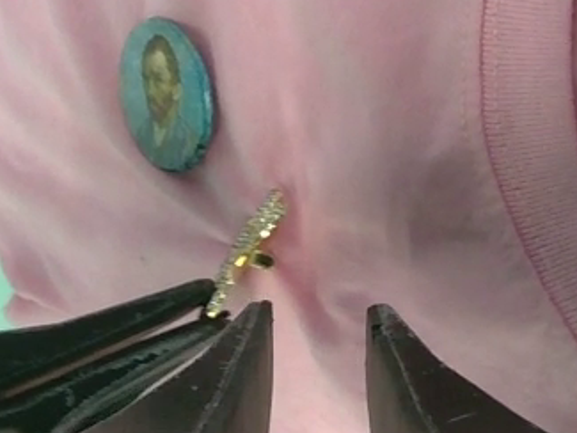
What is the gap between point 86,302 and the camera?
0.871 feet

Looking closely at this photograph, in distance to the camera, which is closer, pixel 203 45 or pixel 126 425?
pixel 126 425

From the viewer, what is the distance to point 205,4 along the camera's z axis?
18.4 cm

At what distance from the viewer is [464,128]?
0.138m

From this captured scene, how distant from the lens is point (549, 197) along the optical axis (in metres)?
0.129

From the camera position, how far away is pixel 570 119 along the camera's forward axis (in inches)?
4.81

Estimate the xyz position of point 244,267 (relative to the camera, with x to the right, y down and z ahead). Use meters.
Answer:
(-0.012, 0.014, 0.188)

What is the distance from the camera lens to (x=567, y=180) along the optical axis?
4.95 inches

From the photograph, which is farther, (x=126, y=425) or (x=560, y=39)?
(x=560, y=39)

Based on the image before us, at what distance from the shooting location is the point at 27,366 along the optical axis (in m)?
0.146

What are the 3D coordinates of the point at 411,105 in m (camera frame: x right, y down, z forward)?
(0.026, -0.023, 0.146)

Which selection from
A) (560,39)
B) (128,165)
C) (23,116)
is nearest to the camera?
(560,39)

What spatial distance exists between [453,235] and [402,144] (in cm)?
2.2

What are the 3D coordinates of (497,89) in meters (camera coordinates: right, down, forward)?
(0.040, -0.024, 0.131)

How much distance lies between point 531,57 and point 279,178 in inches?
2.93

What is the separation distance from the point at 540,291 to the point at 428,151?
1.44 inches

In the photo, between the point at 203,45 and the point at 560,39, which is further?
the point at 203,45

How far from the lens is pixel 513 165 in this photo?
5.22 inches

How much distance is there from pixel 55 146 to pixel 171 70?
0.267 feet

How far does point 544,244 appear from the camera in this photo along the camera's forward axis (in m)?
0.132

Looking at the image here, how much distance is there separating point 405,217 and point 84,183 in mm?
136

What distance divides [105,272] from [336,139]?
0.124 m

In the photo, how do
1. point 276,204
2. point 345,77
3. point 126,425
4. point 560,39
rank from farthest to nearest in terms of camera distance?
point 276,204, point 345,77, point 560,39, point 126,425
